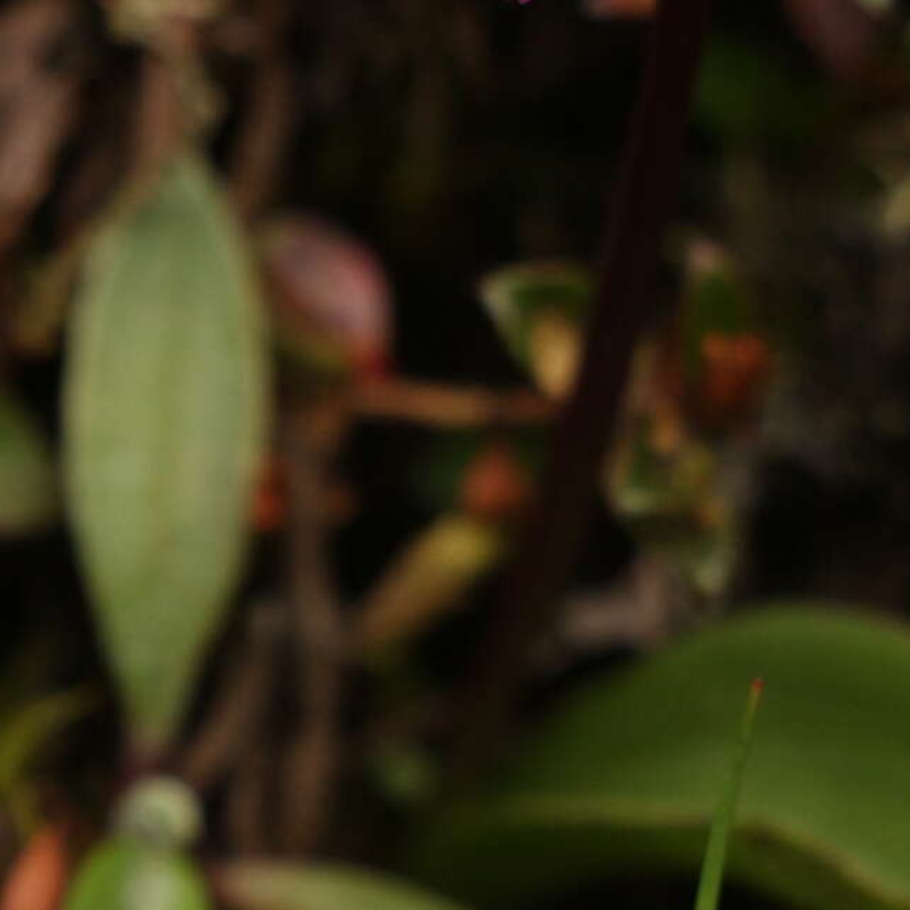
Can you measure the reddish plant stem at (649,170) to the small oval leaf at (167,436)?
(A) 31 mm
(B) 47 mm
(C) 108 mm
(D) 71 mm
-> B
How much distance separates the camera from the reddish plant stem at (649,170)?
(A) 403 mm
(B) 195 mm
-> B
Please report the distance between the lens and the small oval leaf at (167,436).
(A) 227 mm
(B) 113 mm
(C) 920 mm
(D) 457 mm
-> A
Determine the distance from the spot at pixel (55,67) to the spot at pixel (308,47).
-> 21 mm
